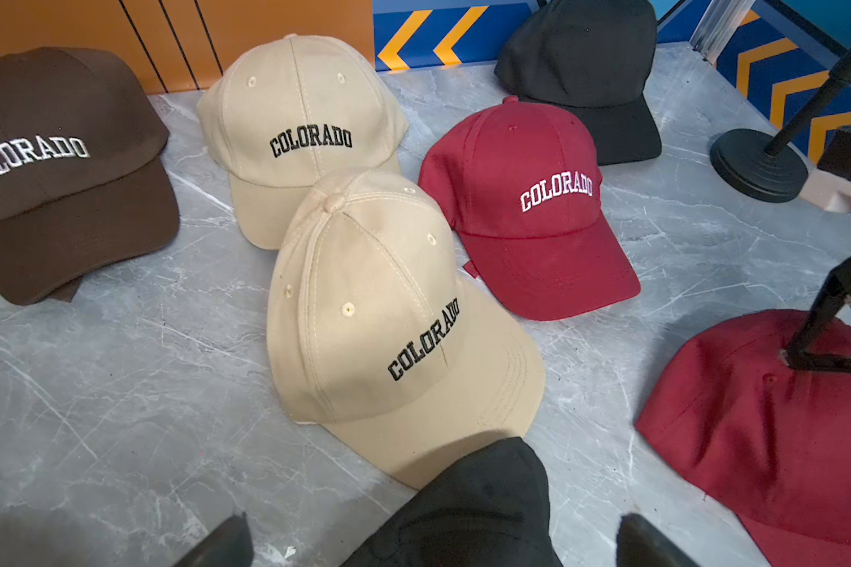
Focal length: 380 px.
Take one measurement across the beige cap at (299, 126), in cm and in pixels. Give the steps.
Physical size ≈ 18.1 cm
Opposite edges: (228, 171), (378, 77)
Size in pixels = √((378 − 228)² + (171 − 77)²) = 177 px
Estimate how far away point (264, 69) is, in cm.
34.7
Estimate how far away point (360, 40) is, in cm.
51.7
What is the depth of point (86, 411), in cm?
29.0
